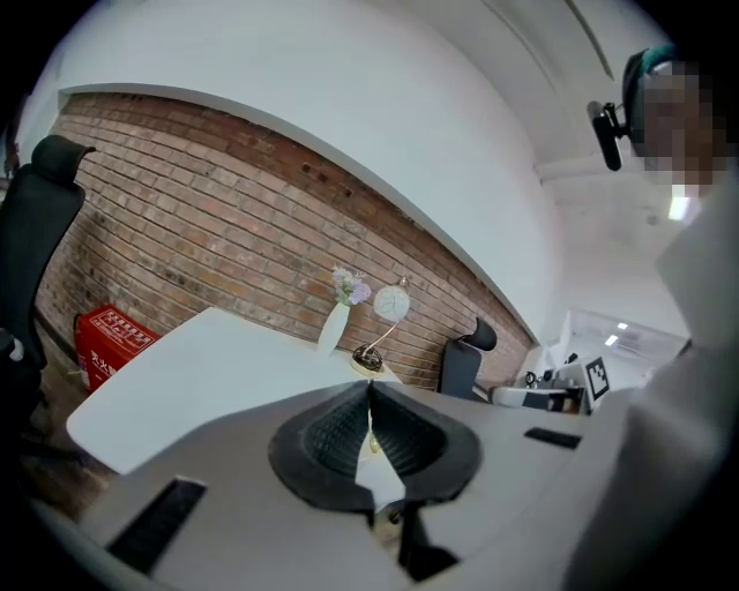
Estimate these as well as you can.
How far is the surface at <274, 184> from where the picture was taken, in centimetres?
54.9 cm
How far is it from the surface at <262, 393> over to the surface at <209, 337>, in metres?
0.237 m
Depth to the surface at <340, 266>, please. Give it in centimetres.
71.1 cm
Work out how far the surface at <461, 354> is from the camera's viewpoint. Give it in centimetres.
99.6 cm
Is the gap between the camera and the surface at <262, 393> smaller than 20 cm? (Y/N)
N
